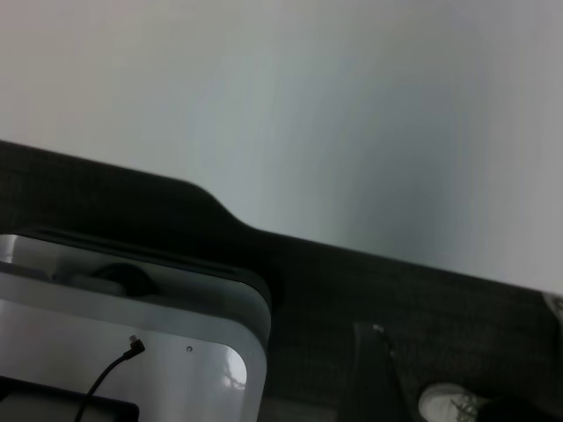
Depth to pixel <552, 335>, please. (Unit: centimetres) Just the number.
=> 142.8
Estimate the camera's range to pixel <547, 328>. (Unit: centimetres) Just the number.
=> 142.4
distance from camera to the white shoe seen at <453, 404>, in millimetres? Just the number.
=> 1433
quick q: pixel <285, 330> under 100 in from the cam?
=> yes
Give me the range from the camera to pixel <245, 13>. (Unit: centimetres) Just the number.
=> 37.5
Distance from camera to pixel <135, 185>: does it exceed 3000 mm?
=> no
